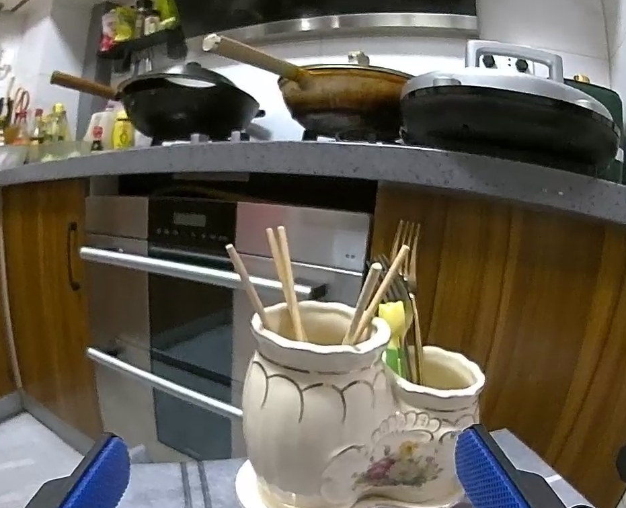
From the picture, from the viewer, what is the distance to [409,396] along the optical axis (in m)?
0.246

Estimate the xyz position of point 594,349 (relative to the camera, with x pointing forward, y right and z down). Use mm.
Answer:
(403, 339, 99)

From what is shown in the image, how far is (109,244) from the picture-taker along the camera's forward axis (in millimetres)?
726

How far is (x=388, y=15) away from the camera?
94.0 cm

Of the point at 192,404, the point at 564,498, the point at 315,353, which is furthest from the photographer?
the point at 192,404

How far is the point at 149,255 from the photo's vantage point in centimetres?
68.1

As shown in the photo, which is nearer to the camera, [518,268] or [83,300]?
[518,268]

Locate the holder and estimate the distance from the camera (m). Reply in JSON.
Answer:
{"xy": [353, 414], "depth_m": 0.217}

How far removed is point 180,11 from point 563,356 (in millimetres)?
1337

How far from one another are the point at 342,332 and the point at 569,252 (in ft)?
1.034

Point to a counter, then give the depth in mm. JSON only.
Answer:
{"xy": [428, 158], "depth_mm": 449}

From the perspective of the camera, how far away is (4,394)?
971 millimetres

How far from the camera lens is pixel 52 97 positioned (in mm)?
1279

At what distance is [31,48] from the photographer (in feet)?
3.990

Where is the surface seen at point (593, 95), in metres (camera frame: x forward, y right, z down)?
(0.645, 0.553, -0.340)

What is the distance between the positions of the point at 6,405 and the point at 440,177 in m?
1.336

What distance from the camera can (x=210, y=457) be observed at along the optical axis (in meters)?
0.683

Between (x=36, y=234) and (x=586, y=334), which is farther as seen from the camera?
(x=36, y=234)

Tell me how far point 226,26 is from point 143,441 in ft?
3.813

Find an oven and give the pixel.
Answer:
(192, 291)
